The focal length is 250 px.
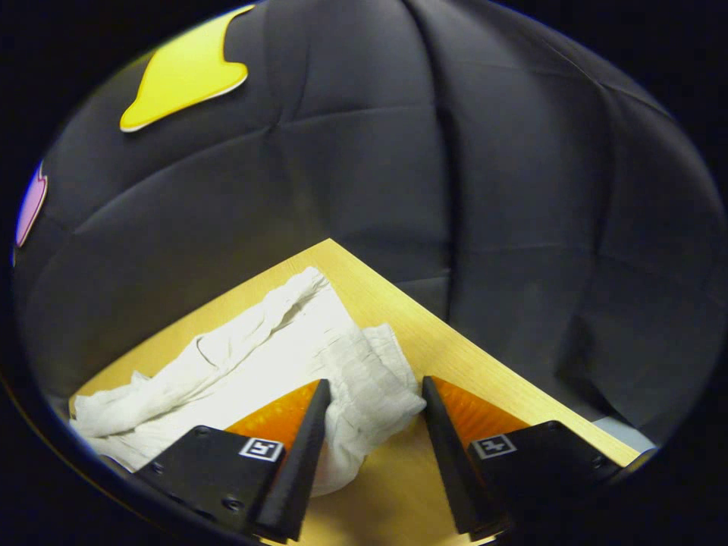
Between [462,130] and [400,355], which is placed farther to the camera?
[462,130]

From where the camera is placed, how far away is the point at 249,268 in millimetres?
324

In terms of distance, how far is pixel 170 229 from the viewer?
0.712 feet

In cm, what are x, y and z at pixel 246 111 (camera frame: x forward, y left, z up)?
(18.4, 12.8, 19.9)

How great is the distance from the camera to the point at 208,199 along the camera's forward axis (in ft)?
0.75

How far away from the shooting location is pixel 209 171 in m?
0.21

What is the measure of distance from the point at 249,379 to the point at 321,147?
290mm

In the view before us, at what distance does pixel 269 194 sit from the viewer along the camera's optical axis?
26.9 cm

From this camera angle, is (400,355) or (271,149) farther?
(271,149)

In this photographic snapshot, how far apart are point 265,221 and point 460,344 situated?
0.27 m

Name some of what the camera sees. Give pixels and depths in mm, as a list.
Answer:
- waist (366,387): 125 mm

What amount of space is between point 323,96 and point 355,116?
0.176 ft

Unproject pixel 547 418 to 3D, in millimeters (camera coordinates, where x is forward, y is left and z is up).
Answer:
(89, -111, -99)

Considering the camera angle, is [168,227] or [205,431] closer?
[205,431]

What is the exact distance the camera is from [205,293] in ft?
0.99

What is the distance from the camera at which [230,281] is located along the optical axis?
317 mm

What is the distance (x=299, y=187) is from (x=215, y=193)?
0.347ft

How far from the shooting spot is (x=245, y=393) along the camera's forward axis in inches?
5.50
